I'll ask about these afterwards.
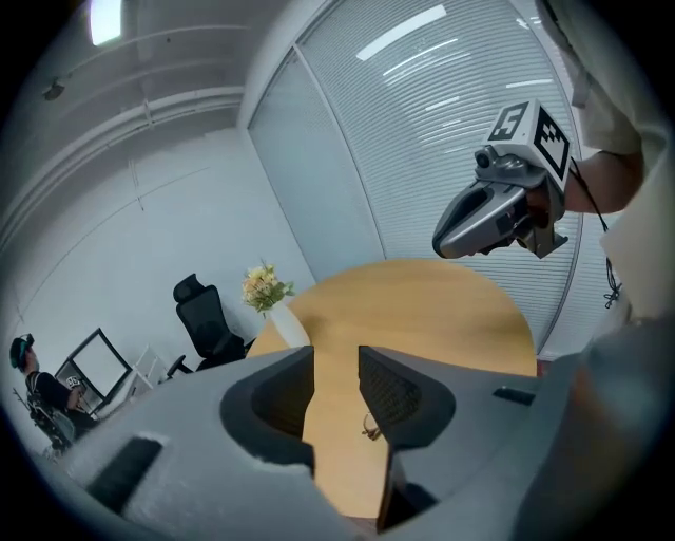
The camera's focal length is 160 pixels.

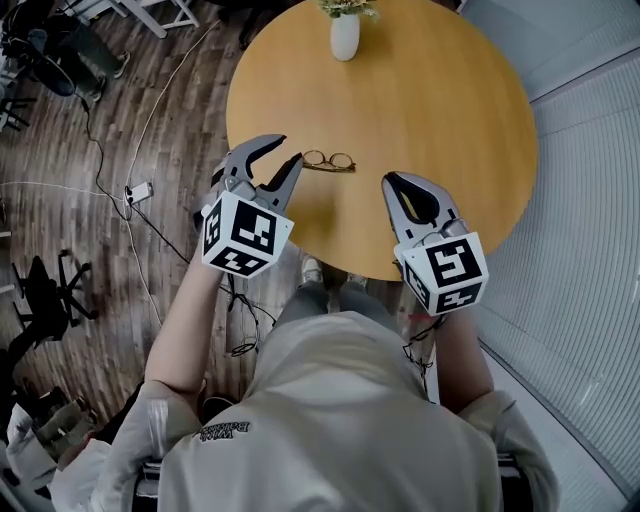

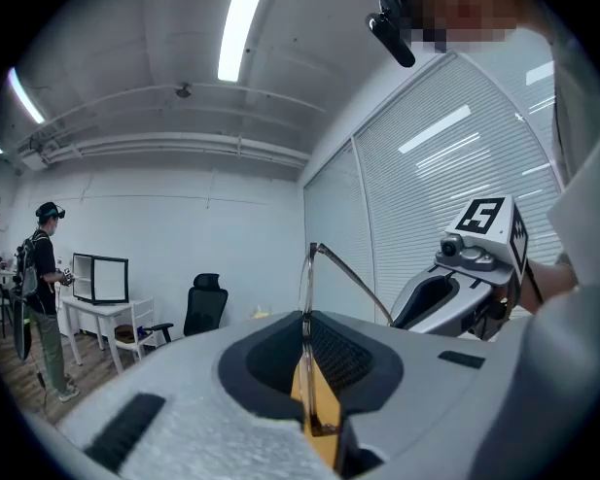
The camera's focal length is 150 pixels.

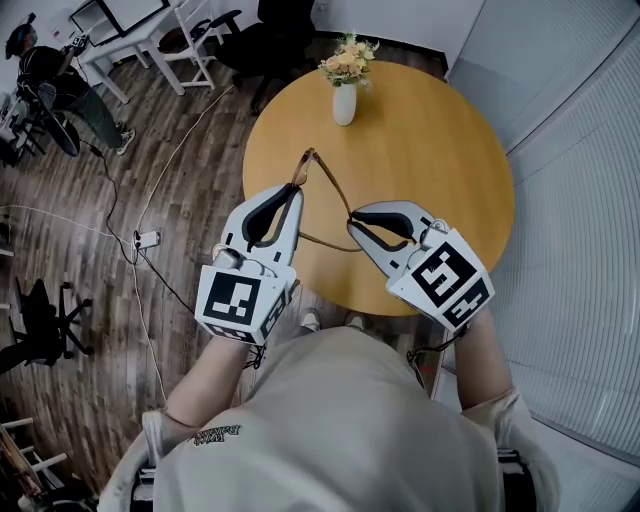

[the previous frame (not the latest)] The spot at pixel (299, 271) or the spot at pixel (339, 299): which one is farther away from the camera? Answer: The spot at pixel (299, 271).
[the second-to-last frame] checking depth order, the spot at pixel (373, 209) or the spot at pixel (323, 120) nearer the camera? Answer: The spot at pixel (373, 209).
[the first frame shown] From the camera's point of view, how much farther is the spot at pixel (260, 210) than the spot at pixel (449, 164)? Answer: 106.0 centimeters.
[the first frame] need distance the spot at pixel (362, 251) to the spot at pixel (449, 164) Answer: 78.7 centimeters.
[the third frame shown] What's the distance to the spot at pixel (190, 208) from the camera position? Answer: 172.2 centimeters.
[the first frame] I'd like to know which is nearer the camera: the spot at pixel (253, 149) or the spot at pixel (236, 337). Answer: The spot at pixel (236, 337).
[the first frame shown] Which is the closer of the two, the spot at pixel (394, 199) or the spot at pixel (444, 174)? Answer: The spot at pixel (444, 174).
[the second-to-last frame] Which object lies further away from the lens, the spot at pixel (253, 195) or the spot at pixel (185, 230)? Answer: The spot at pixel (253, 195).
